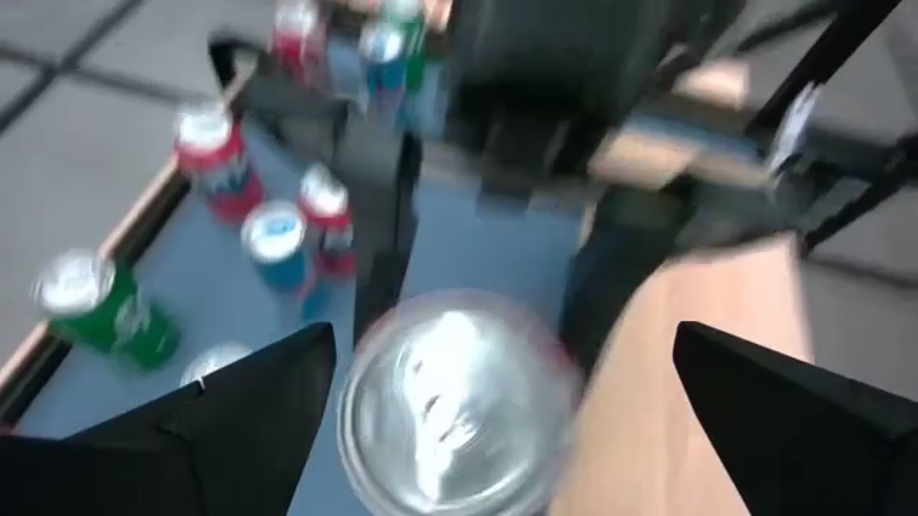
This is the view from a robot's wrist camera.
Q: How far is it, along the gripper's heading, from the fingertips to the green can near (x=103, y=316)? Round it.
A: 23 cm
Q: I need to line up with the green can near (x=103, y=316). How far sideways? Round it.
A: left by 30 cm
